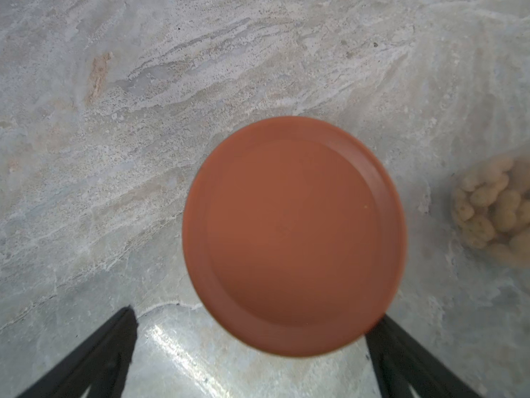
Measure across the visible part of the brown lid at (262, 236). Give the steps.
True span ~ 8.3 cm
Edges: (182, 236), (405, 236)
Span in the image = 405 - 182 = 223 px
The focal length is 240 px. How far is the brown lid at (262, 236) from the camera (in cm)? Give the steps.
Depth = focal length * true span / span in the image = 240 * 8.3 / 223 = 8.9 cm
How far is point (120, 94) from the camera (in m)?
0.239
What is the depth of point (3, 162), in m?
0.232
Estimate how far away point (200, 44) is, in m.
0.245
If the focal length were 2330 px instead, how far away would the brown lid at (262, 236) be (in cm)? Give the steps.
Depth = focal length * true span / span in the image = 2330 * 8.3 / 223 = 86.7 cm
